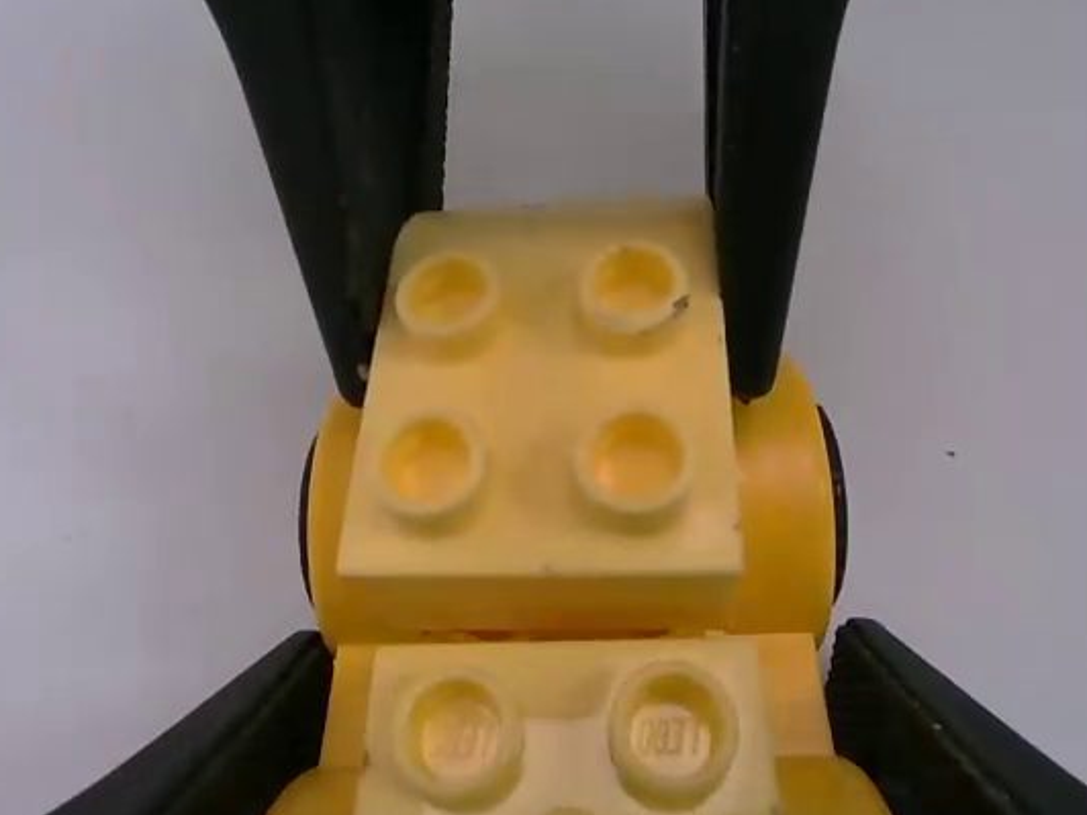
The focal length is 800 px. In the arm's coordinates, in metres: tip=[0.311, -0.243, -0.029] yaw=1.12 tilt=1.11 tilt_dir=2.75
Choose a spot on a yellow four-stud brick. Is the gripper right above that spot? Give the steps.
Yellow four-stud brick: at (544, 528)
Spot straight below the gripper: (583, 671)
Gap right in the picture ≈ 0.000 m
Gap up in the picture ≈ 0.001 m
Picture right, in the arm's axes = (cos(yaw), sin(yaw)) = (cos(1.12), sin(1.12)) = (0.436, 0.900)
Picture up, in the arm's axes = (-sin(yaw), cos(yaw)) = (-0.900, 0.436)
Move = gap right · picture right + gap up · picture up = 0.000 · (0.436, 0.900) + 0.001 · (-0.900, 0.436) = (-0.001, 0.000) m
Target = tip + move = (0.311, -0.243) + (-0.001, 0.000) = (0.310, -0.243) m
Length of the move = √((-0.001)² + 0.000²) = 0.001 m
Lined up (within 0.02 m)? 0.001 < 0.02, so yes
